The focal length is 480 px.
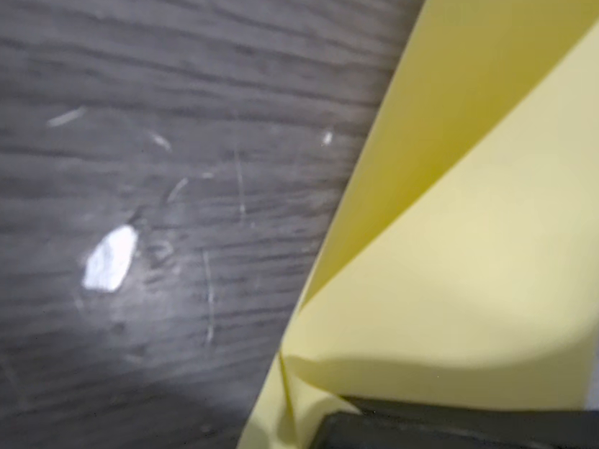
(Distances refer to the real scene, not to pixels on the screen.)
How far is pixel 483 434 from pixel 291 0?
0.242ft

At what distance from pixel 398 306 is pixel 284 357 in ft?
0.073

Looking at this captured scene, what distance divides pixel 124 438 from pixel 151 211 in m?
0.035

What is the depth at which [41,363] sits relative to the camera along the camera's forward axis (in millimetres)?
60

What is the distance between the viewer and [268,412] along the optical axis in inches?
3.58

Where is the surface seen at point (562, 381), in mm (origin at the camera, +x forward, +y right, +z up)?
(104, 52, -30)

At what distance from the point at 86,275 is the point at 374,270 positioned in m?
0.049

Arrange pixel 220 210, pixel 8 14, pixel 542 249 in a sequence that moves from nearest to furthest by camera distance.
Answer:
1. pixel 8 14
2. pixel 220 210
3. pixel 542 249

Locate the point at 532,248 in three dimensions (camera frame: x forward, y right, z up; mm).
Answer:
(94, 42, -4)

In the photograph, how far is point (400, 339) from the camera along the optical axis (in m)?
0.091

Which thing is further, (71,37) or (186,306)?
(186,306)

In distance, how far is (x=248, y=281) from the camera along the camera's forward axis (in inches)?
3.09

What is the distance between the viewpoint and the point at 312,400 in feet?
0.294

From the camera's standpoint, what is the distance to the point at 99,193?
0.058 m

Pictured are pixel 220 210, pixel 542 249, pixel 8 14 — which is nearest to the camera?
pixel 8 14

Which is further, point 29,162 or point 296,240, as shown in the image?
point 296,240

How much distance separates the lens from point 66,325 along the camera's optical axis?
0.060 metres

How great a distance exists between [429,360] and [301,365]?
0.024 meters

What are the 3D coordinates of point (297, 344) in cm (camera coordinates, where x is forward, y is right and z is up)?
(8.8, -0.1, -2.0)

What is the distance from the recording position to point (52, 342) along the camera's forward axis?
0.196 feet

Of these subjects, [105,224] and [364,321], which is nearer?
[105,224]

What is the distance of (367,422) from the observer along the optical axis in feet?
0.279
